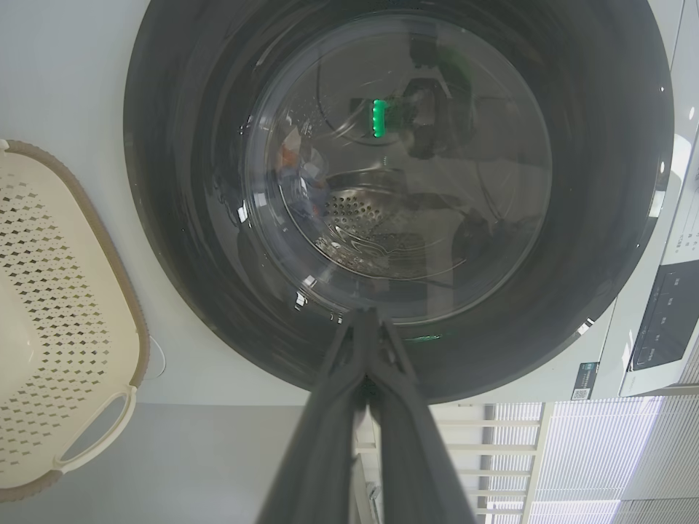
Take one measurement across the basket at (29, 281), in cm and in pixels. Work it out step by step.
Real size: about 30.4 cm
Endpoints: (29, 145), (29, 495)
Size in pixels = 495 - 145 = 350 px
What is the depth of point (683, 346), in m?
0.42
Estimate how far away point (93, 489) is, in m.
0.48
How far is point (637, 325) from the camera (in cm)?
39.5
